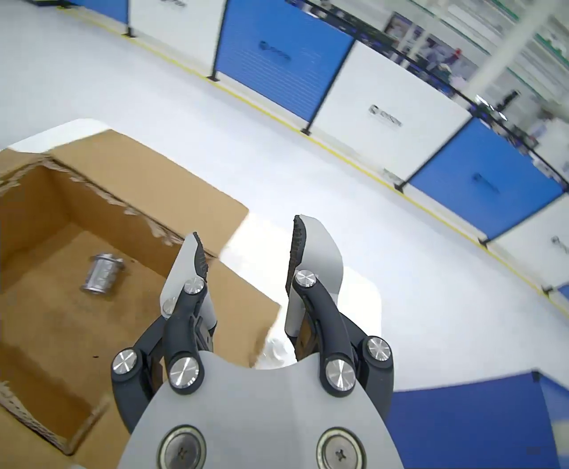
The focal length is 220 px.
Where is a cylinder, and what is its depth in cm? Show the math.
Pixel: (102, 273)
Edge pixels: (97, 293), (112, 254)
Span in the image = √((112 − 97)² + (293 − 254)²) = 42 px
Physical span ≈ 6.6 cm
Distance = focal length × physical span / span in the image = 220 × 6.6 / 42 = 34.6 cm
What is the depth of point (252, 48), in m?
2.364
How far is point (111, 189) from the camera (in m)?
0.303
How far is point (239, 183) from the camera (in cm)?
170.5
